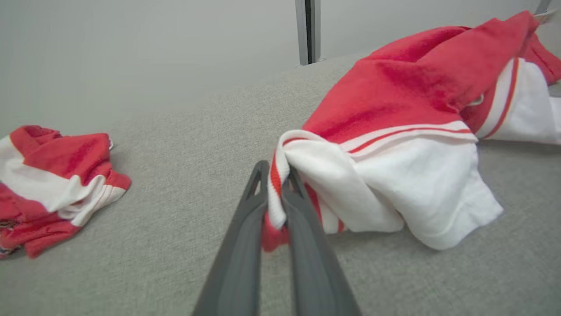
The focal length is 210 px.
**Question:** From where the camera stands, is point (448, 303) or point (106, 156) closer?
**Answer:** point (448, 303)

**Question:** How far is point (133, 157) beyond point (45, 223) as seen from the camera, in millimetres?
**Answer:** 82

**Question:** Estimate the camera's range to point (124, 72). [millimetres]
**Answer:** 589

